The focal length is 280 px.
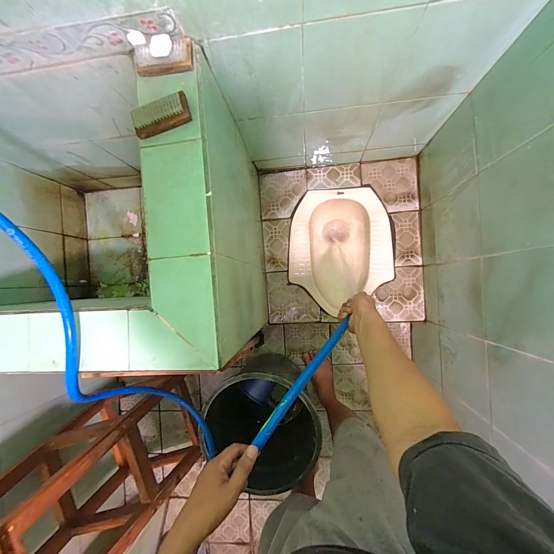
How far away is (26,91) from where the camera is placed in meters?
0.600

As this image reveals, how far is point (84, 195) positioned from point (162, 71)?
965mm

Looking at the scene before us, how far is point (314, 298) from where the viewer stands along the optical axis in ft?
3.495

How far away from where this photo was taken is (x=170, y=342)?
0.489 metres

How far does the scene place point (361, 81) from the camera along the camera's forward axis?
2.107ft

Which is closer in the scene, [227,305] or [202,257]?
[202,257]

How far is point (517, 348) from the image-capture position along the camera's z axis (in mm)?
558

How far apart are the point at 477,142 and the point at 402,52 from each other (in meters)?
0.288

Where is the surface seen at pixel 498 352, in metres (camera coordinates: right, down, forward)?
(0.499, 0.170, 0.622)

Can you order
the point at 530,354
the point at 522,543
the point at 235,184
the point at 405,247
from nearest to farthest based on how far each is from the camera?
the point at 522,543 < the point at 530,354 < the point at 235,184 < the point at 405,247

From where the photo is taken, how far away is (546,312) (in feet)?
1.617

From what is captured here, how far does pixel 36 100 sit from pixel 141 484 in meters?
1.074

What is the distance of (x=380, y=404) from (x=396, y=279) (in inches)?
29.03

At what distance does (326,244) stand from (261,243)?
278mm

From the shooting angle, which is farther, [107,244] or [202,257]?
[107,244]

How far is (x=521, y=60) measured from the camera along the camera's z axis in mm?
537

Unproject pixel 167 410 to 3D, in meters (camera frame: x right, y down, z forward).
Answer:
(-0.536, 0.657, 1.338)

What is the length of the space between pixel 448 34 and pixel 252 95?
0.402 m

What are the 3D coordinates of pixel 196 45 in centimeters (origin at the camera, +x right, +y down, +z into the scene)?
(-14.5, -41.6, 49.8)

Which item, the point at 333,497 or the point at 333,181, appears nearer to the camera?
the point at 333,497

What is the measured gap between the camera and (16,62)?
0.517 meters

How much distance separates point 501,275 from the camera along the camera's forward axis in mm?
604

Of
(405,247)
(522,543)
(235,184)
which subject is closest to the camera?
(522,543)
